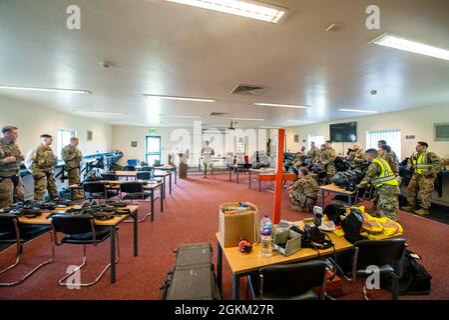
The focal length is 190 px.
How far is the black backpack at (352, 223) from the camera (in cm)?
170.8
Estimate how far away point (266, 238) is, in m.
1.450
